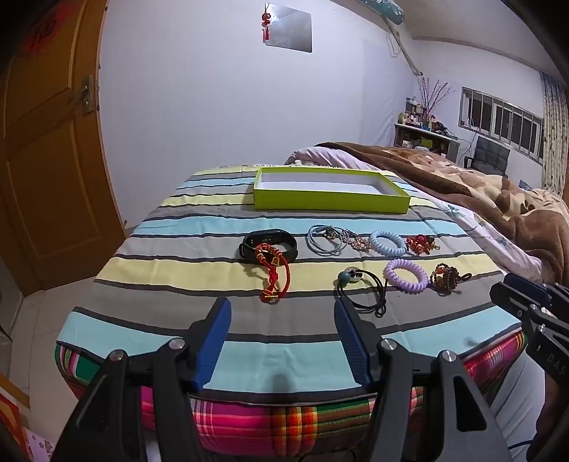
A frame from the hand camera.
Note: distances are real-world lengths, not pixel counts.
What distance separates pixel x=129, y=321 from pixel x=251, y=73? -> 1472 millimeters
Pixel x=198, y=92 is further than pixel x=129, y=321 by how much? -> 828 millimeters
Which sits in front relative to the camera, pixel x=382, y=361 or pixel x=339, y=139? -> Pixel x=382, y=361
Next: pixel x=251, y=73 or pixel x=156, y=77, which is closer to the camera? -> Pixel x=156, y=77
